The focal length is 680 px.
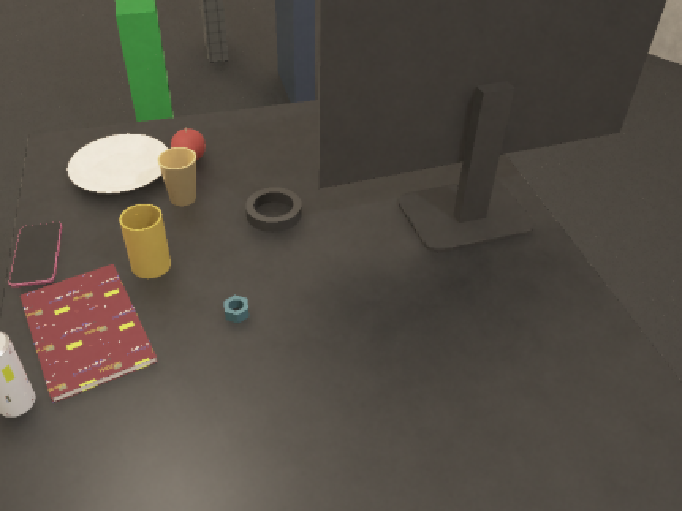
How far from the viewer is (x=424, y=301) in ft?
3.74

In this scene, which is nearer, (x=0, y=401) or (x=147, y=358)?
(x=0, y=401)

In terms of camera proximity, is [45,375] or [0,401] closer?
[0,401]

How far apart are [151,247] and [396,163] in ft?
1.44

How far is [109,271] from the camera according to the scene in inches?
45.35

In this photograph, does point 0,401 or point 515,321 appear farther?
point 515,321

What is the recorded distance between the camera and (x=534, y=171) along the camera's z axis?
112.28 inches

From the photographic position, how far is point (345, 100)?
104.6 cm

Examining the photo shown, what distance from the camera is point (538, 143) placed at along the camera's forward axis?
1.24m

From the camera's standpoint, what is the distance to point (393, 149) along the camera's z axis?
1142 mm

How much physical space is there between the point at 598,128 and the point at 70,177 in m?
1.01

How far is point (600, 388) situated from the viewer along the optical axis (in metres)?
1.02

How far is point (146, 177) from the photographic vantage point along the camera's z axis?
1357mm

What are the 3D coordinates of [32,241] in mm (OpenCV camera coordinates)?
(-565, -26, 1209)

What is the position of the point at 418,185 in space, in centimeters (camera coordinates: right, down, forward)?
(15.5, -14.0, 137.3)

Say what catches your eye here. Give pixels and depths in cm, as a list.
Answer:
- monitor (483, 67): 109.1 cm
- cup (179, 177): 125.2 cm
- phone (35, 255): 118.2 cm
- can (2, 374): 88.3 cm

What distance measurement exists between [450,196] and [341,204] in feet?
0.70

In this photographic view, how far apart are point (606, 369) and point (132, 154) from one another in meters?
1.00
